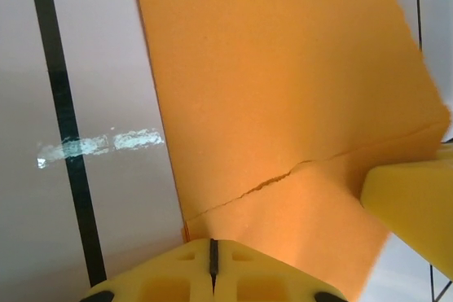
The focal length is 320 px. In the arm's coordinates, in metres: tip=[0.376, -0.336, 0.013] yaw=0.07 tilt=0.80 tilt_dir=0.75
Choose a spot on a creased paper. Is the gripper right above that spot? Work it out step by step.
Creased paper: pixel (276, 63)
Where the gripper would land: (206, 252)
Offset right in the image ≈ 0.029 m
Offset up in the image ≈ 0.061 m
Image right, in the arm's axes = (cos(yaw), sin(yaw)) = (cos(0.07), sin(0.07)) = (0.998, 0.070)
Image up, in the arm's axes = (-sin(yaw), cos(yaw)) = (-0.070, 0.998)
Move = offset right × image right + offset up × image up = 0.029 × (0.998, 0.070) + 0.061 × (-0.070, 0.998) = (0.025, 0.063) m
Goal = tip + move = (0.376, -0.336) + (0.025, 0.063) = (0.401, -0.273) m
Distance to move = √(0.025² + 0.063²) = 0.068 m
Lined up (within 0.02 m)? 0.068 ≥ 0.02, so no
